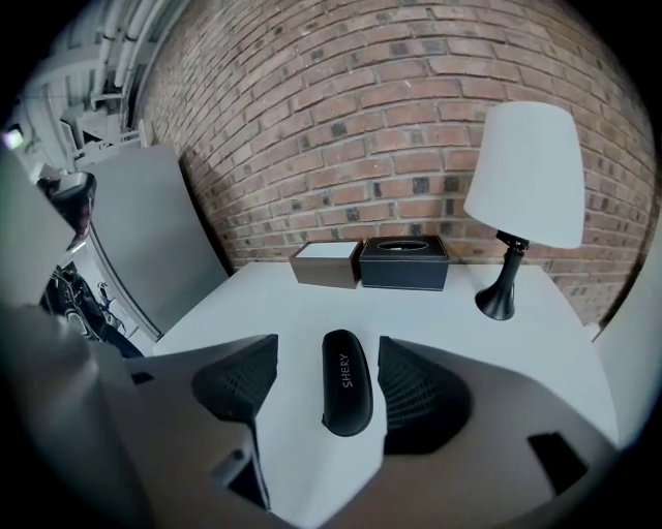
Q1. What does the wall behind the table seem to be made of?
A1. The wall seems to be made of bricks.

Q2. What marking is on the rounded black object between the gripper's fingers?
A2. The light-coloured lettering "SHERY"

Q3. Say how much deeper the point at (239, 164) sits than the black box located at (404, 260). I need it in inches. A rough figure will do. Digits only.
A3. 7

Q4. What is the depth value of the brown box located at (325, 260), in inches? A rough figure will do. Digits only.
A4. 16

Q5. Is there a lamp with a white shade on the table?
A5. Yes, a lamp with a white shade stands on the table.

